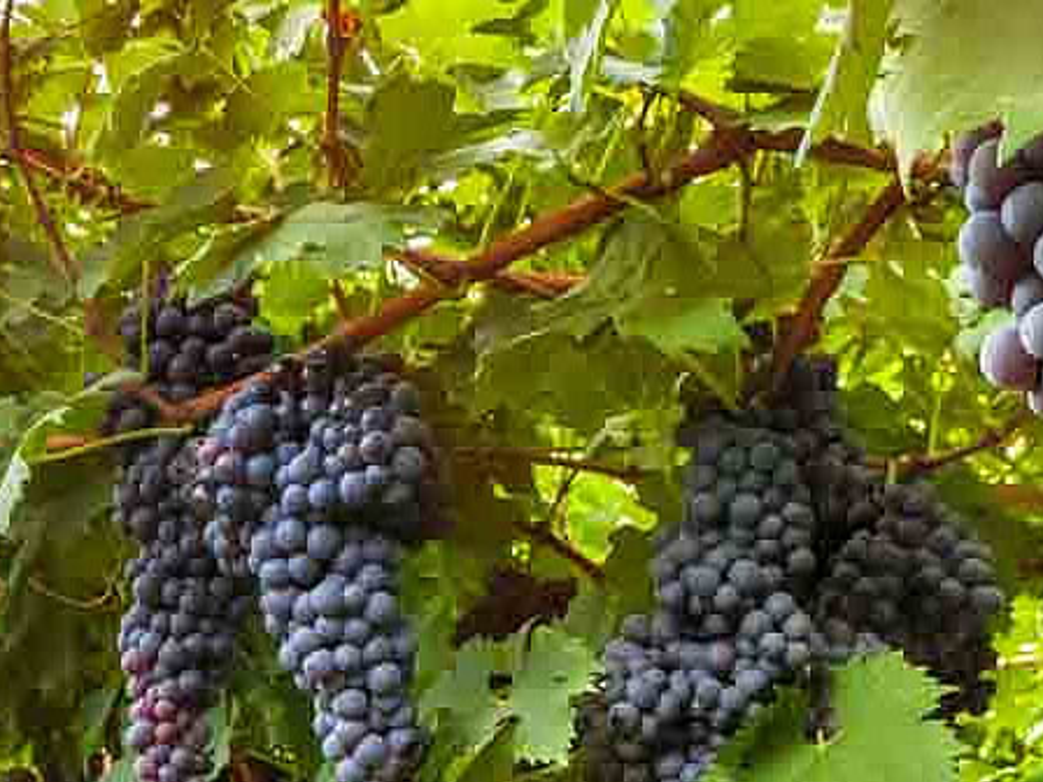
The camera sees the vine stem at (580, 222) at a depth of 1.32 metres.
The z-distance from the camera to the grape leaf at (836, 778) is 1.26 metres.
